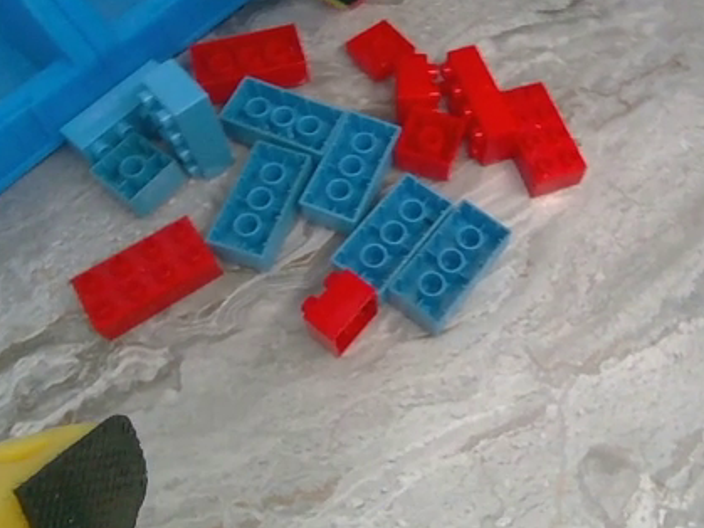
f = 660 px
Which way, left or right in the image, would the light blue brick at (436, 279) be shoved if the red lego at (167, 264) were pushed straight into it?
right
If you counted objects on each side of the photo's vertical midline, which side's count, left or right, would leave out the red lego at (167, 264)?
right
